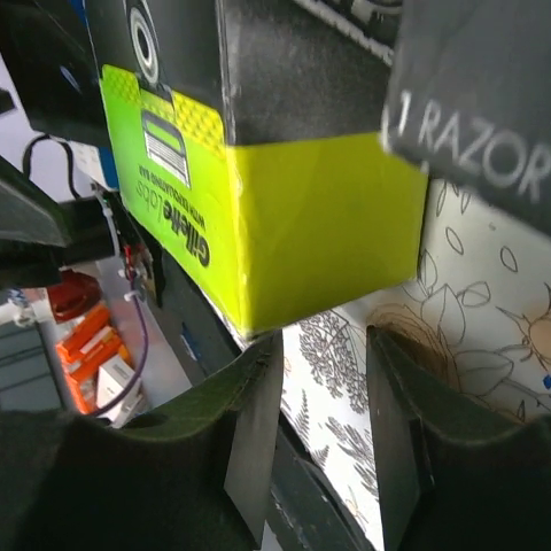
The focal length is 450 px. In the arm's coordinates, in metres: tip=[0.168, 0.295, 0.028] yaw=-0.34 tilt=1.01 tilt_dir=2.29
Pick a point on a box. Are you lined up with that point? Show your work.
Box: at (242, 103)
Where the gripper would land if lowered straight down: (361, 324)
Offset right in the picture ≈ 0.030 m, after correcting for the viewing angle (in raw pixels, the point is left of the landing spot)
Offset up in the picture ≈ 0.075 m
Picture right, in the arm's axes = (cos(yaw), sin(yaw)) = (cos(-0.34), sin(-0.34)) = (0.943, -0.333)
Picture up, in the arm's axes = (-sin(yaw), cos(yaw)) = (0.333, 0.943)
Move = offset right × picture right + offset up × picture up = 0.030 × (0.943, -0.333) + 0.075 × (0.333, 0.943) = (0.053, 0.061) m
Goal = tip + move = (0.168, 0.295) + (0.053, 0.061) = (0.221, 0.356) m
Distance to move = √(0.053² + 0.061²) = 0.081 m
Lined up (within 0.02 m)? 0.081 ≥ 0.02, so no
